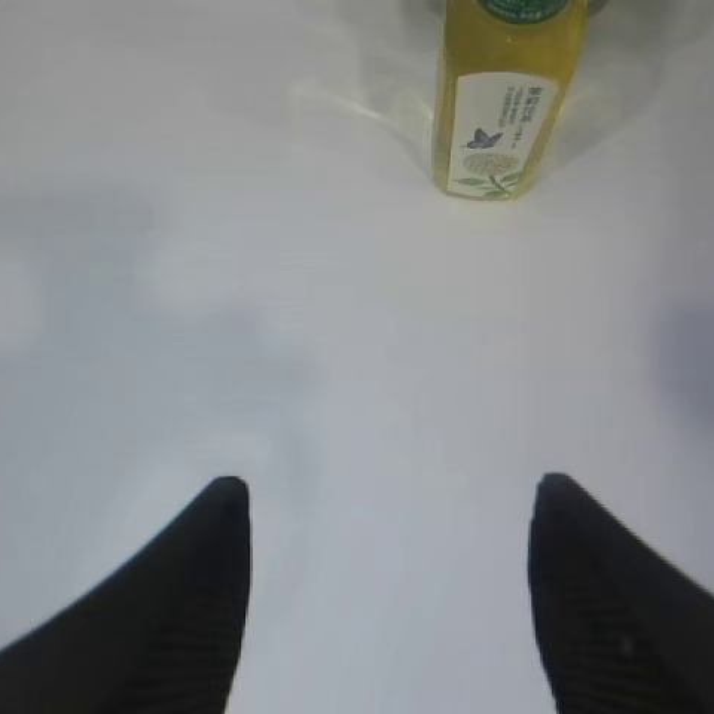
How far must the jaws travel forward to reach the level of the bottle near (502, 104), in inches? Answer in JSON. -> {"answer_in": 9.8}
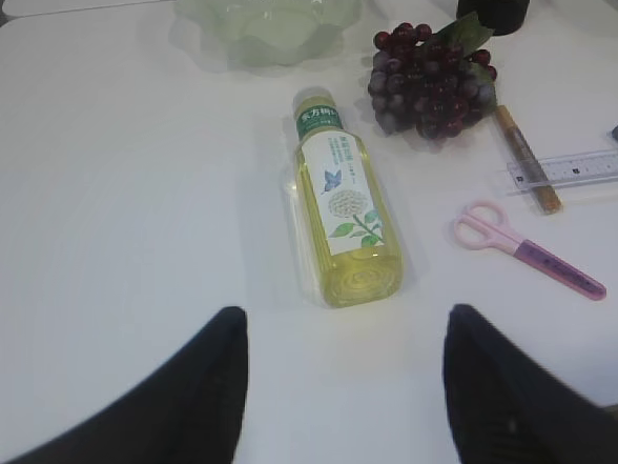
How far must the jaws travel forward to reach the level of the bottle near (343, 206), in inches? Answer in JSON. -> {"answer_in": 9.5}
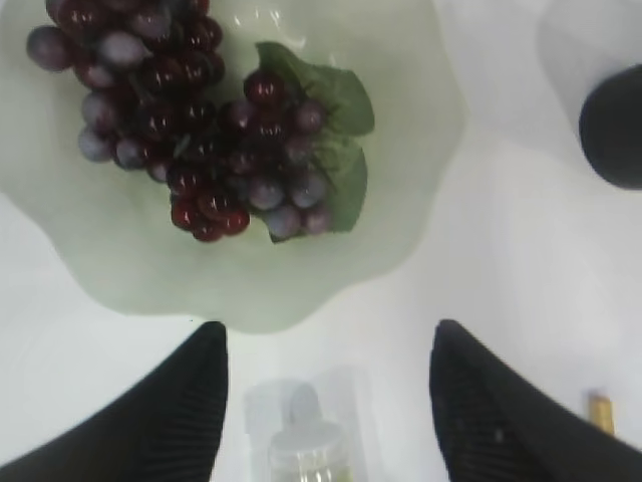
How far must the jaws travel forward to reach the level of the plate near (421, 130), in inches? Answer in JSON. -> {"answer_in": 6.5}
